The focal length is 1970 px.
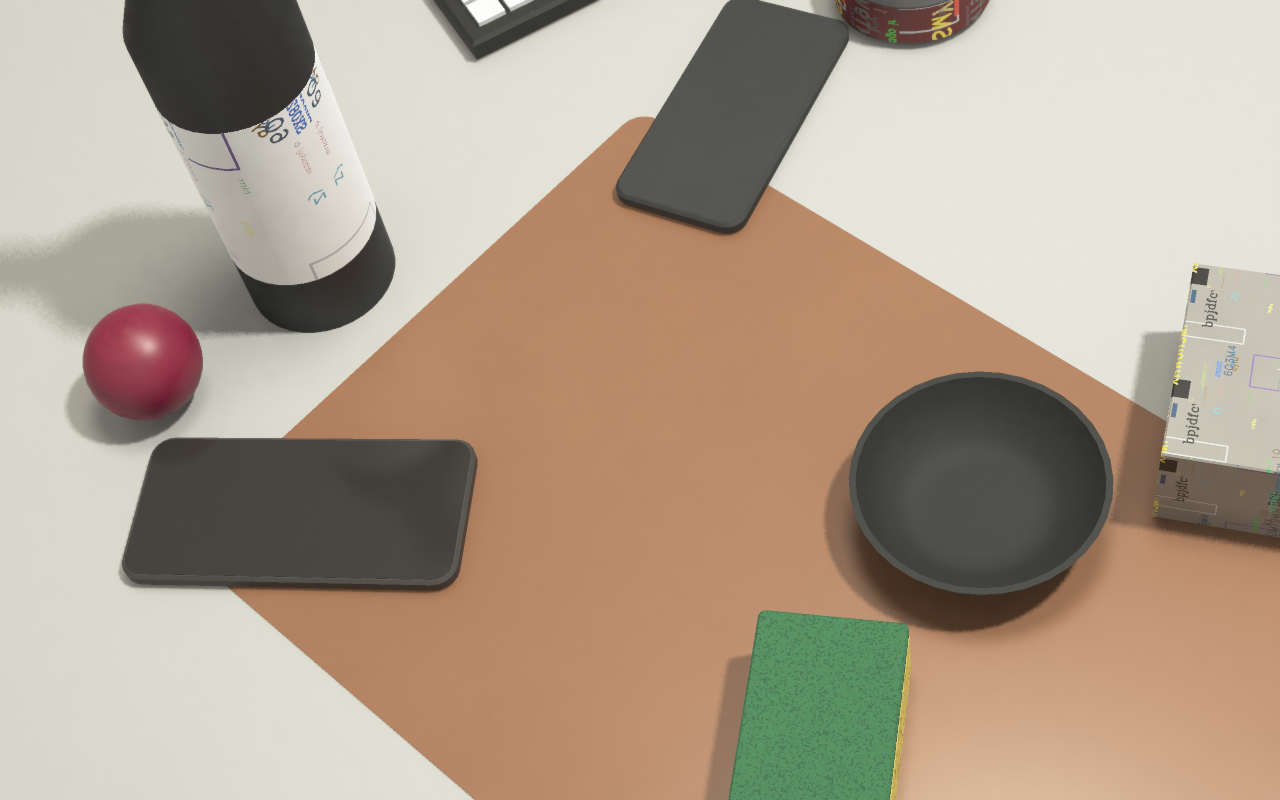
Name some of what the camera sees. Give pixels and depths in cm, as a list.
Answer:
- ball (142,362): 93.0 cm
- bowl (981,483): 88.2 cm

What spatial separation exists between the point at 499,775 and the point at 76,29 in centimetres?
54.6

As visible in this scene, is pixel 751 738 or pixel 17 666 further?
pixel 17 666

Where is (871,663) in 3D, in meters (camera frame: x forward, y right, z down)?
(0.803, 0.094, 0.107)

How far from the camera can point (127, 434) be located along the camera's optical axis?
97.0 cm

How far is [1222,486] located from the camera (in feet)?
2.724

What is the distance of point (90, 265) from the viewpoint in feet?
3.396

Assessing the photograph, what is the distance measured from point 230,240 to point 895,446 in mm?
329

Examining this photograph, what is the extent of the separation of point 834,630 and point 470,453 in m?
0.207

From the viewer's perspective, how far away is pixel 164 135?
1081 mm

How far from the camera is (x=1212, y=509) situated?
2.779 feet

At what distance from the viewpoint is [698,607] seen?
87.2 cm

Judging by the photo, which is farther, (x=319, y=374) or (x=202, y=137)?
(x=319, y=374)

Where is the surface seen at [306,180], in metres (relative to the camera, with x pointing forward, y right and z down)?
(0.905, -0.153, -0.101)

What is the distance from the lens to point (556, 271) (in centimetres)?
98.9

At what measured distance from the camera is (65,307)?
1.021m

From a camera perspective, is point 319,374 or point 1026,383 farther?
point 319,374

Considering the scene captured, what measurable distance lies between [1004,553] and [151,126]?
0.530 m
